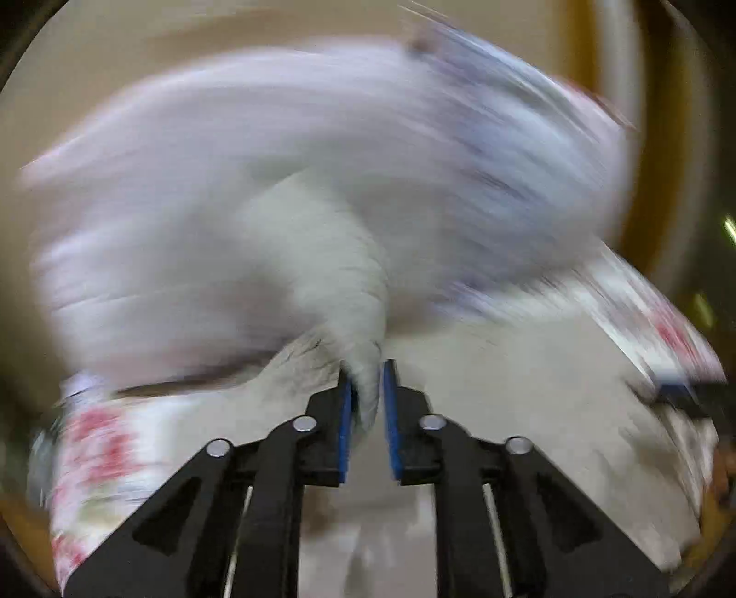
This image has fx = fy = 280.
Query: Give the depth of the spot at pixel (314, 434) relative to the camera. A rough figure will do.
Result: 3 inches
Query: Give the depth of the spot at pixel (163, 438) relative to the camera.
a) 3 inches
b) 6 inches
c) 11 inches
d) 23 inches
Result: b) 6 inches
Query: Give the depth of the spot at pixel (137, 413) relative to the camera.
a) 6 inches
b) 24 inches
c) 3 inches
d) 12 inches
Result: a) 6 inches
Query: Give the depth of the spot at pixel (319, 534) relative to the camera.
a) 4 inches
b) 3 inches
c) 6 inches
d) 9 inches
Result: c) 6 inches
Query: Give the depth of the spot at pixel (229, 494) relative to the camera.
a) 10 inches
b) 2 inches
c) 5 inches
Result: b) 2 inches
Query: Give the depth of the spot at pixel (241, 360) relative to the camera.
a) 8 inches
b) 14 inches
c) 4 inches
Result: a) 8 inches
Query: What is the direct line distance between the spot at pixel (314, 434) and the spot at pixel (319, 534)?
a) 10 inches
b) 6 inches
Result: b) 6 inches
Query: Estimate how far from the lens the spot at pixel (394, 511) is.
a) 34 inches
b) 7 inches
c) 11 inches
d) 20 inches
Result: b) 7 inches
